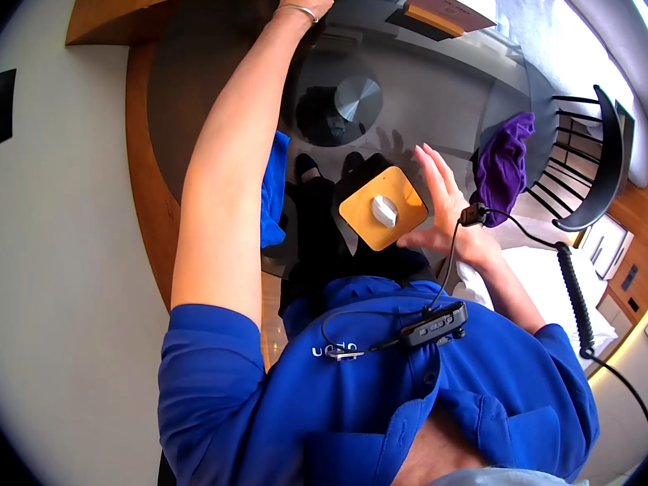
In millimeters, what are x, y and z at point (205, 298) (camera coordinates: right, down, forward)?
(-77, 37, 149)

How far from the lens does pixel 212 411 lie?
119 mm

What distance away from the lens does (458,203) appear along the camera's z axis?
28.9 cm

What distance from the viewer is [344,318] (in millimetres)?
230

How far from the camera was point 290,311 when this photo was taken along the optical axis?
48.5 centimetres

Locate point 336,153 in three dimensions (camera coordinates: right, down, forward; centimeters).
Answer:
(5.3, -40.2, 107.9)

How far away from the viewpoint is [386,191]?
33.5cm

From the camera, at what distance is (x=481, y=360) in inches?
6.61

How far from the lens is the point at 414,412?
4.55 inches

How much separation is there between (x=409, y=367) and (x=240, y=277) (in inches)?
5.47

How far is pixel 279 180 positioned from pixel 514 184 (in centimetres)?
43.1

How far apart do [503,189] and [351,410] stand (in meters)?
0.449

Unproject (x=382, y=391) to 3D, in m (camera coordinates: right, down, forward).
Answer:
(0.042, 0.112, 0.161)

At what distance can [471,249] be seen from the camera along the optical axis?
27.6 centimetres

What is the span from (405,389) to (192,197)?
0.211 m

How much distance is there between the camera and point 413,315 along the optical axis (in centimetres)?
23.0

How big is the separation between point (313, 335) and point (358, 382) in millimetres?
62
